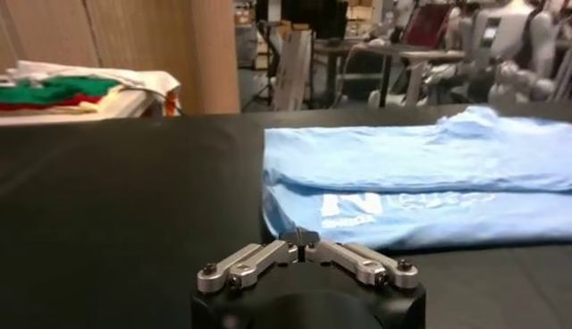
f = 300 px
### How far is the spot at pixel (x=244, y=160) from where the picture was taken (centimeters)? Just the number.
46.4

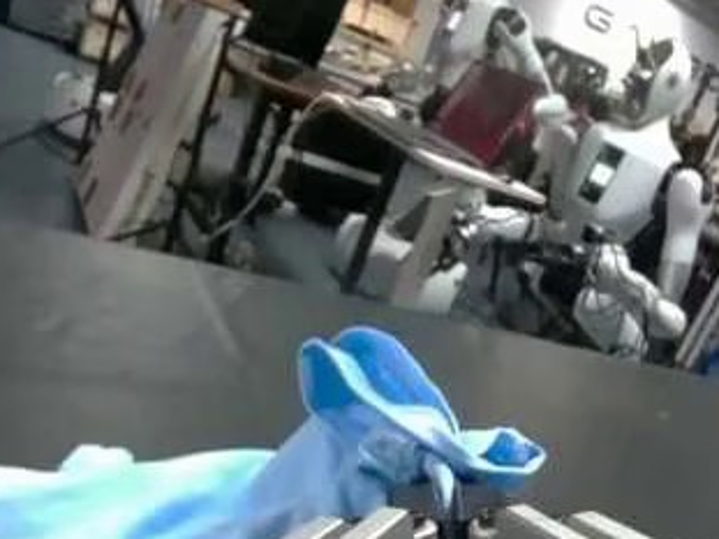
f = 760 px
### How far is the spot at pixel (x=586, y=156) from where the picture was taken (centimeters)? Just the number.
250.7

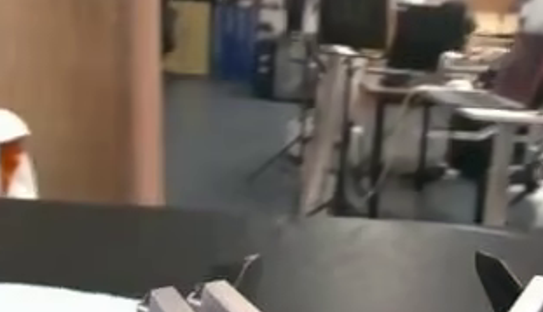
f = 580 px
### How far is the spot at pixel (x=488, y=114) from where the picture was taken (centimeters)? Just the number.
191.6

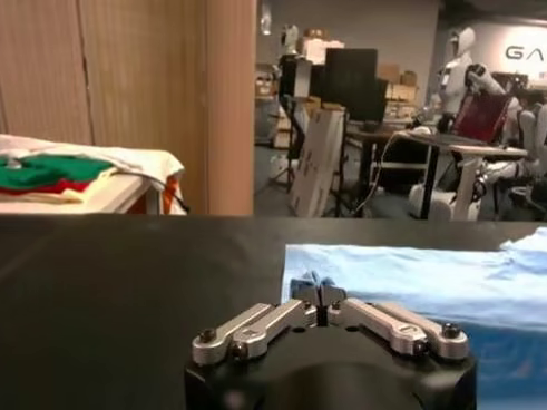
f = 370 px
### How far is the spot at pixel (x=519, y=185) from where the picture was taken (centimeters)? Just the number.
235.7

